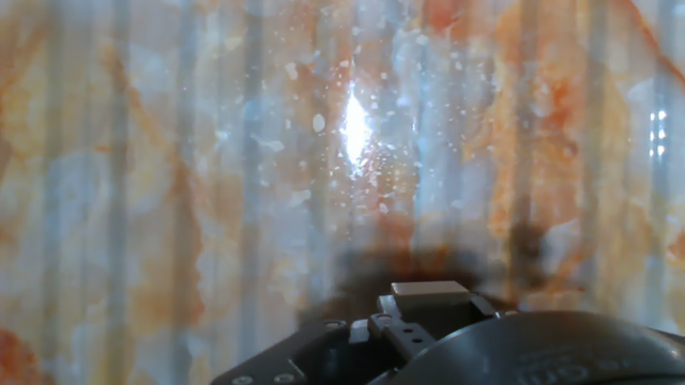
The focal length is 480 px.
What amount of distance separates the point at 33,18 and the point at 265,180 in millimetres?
192

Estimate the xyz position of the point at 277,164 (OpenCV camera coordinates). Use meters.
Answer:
(-0.048, -0.021, 0.327)

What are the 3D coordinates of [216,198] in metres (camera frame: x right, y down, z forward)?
(-0.090, 0.003, 0.329)

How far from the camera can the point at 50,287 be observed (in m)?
0.332

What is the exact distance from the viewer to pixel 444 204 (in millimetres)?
326

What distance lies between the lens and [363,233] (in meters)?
0.327

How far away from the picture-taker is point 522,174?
324 millimetres

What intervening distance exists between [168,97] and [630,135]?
0.310 meters

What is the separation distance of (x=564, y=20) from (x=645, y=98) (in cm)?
7.5

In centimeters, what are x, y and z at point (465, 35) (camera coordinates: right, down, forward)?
(7.7, -10.6, 32.3)

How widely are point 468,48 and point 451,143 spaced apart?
64 mm

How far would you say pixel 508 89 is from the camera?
0.323 m

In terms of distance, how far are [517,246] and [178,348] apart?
240 mm

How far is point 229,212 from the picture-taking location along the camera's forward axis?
1.078 feet

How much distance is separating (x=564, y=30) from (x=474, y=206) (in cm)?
13.1

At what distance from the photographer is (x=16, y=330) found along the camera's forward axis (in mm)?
333

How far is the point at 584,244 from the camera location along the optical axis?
0.325m

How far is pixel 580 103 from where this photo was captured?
1.059 ft
